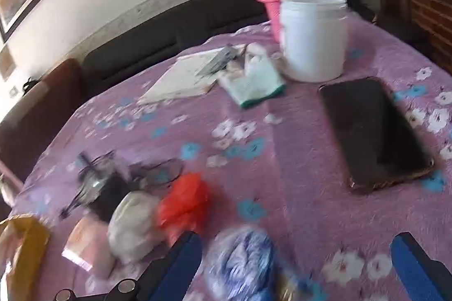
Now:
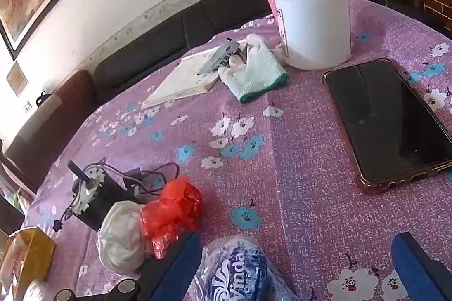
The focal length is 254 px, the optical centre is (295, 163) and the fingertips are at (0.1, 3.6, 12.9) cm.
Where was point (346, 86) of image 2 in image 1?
[339, 100]
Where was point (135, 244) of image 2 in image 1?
[147, 232]
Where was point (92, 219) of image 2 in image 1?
[100, 208]
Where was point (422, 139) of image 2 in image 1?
[402, 151]
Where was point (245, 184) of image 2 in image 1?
[249, 182]
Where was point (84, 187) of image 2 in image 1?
[93, 177]
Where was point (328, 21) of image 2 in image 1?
[326, 40]
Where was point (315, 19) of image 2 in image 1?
[314, 37]
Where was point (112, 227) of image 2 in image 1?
[126, 215]
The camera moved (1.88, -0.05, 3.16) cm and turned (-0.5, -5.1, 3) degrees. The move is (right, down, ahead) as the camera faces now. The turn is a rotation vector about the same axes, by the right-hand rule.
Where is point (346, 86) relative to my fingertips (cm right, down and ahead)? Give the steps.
In image 1: (339, 100)
Lens distortion: too large to triangulate
Depth by eye ≈ 23.4 cm
Right of the camera ≈ 5.0 cm
Down from the camera ≈ -7.4 cm
Offset = (right, down, depth) − fingertips = (5.0, -7.4, 23.4) − (0.1, 3.6, 12.9) = (4.9, -11.0, 10.5) cm
Between the fingers? no
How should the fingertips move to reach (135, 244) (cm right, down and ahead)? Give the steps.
In image 1: (147, 232)
Lens distortion: too large to triangulate
Depth by eye ≈ 15.5 cm
Right of the camera ≈ -11.9 cm
Down from the camera ≈ 6.1 cm
Offset = (right, down, depth) − fingertips = (-11.9, 6.1, 15.5) − (0.1, 3.6, 12.9) = (-12.0, 2.5, 2.6) cm
Between the fingers? no
